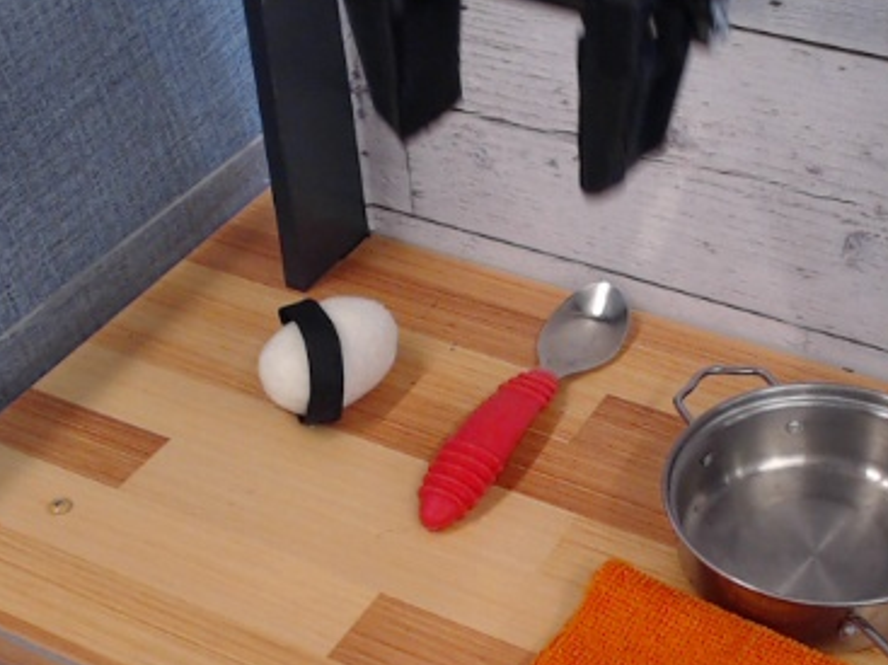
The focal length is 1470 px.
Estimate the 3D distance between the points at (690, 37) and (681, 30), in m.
0.003
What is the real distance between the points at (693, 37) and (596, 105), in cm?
2.6
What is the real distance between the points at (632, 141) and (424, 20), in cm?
5.9
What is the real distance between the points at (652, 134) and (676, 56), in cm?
2.1
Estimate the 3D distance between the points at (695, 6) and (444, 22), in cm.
7.9
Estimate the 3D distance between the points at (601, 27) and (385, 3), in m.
0.057
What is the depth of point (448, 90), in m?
0.372
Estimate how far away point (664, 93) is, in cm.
34.1
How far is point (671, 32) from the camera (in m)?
0.314
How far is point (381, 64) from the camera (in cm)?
34.7
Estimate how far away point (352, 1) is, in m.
0.339
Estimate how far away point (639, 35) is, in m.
0.309
